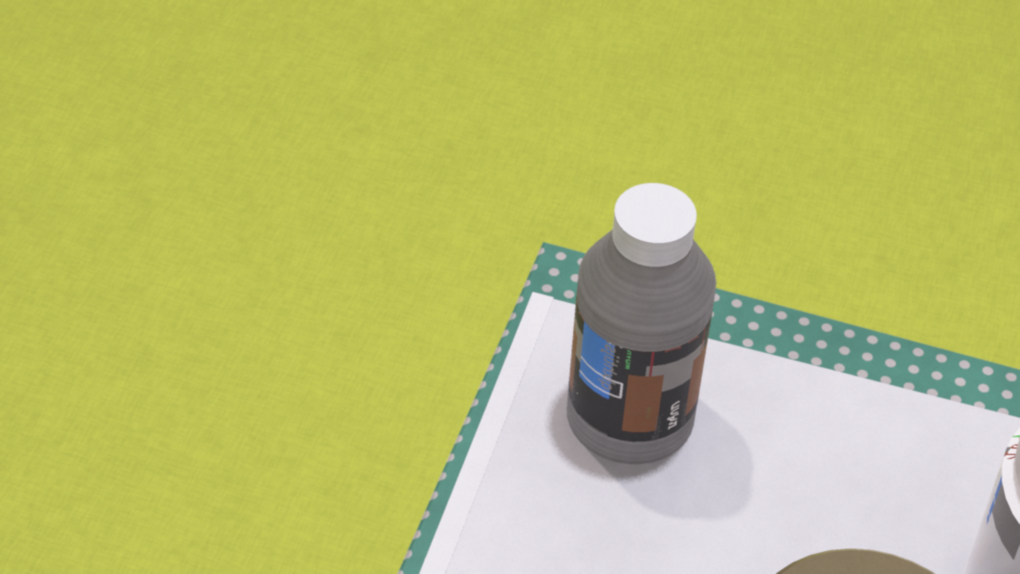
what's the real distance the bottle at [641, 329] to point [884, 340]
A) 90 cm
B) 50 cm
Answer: B
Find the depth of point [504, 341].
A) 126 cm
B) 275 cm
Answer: A
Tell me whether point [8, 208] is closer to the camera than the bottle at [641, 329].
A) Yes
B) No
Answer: B
